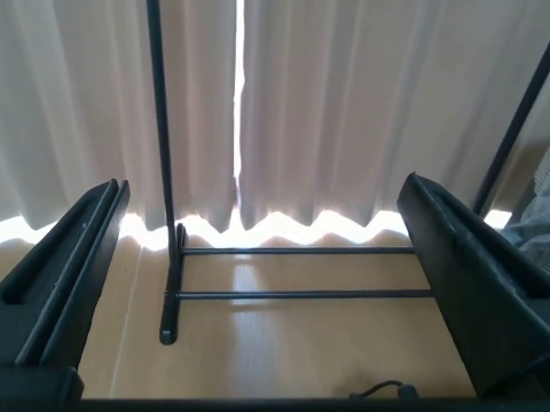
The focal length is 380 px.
The z-distance from the camera to the spot at (449, 101) is 0.943 meters.
From the look of it, the spot at (289, 310) is 0.898 meters from the camera.
The estimated depth of the spot at (444, 350) from the camera is 0.864 meters.
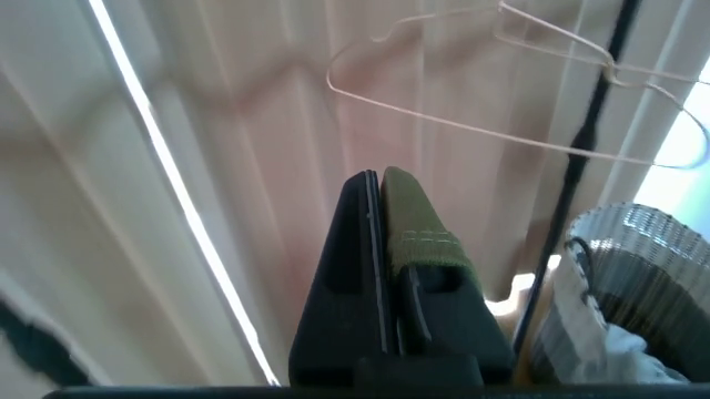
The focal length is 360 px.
The z-distance from the camera to the spot at (260, 265) is 0.590 meters.
From the look of it, the spot at (688, 274) is 0.807 meters from the camera.
The estimated depth of the spot at (650, 246) from the camera is 0.894 meters.
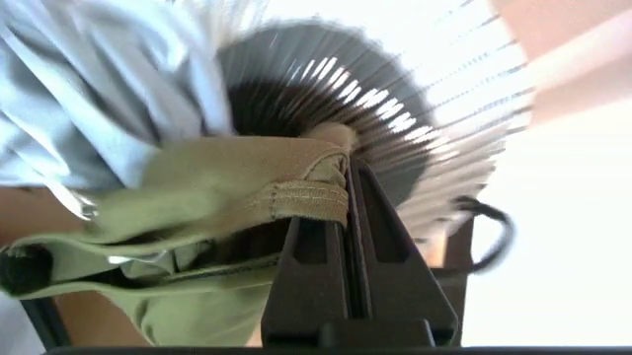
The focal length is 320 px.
The z-distance from the camera to the spot at (599, 249) is 0.546 meters.
From the look of it, the spot at (579, 70) is 0.564 meters from the camera.
The estimated depth of the spot at (596, 260) from the camera is 0.548 meters.
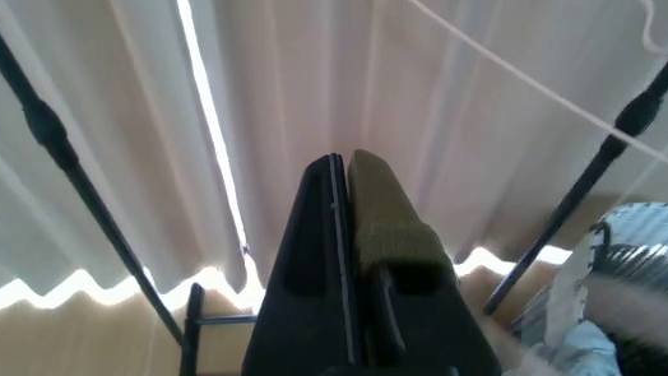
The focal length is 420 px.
The z-distance from the camera to the spot at (26, 235) is 0.870 meters.
From the look of it, the spot at (50, 315) is 1.090 meters from the camera.
The estimated depth of the spot at (223, 21) from the camera is 0.530 meters.
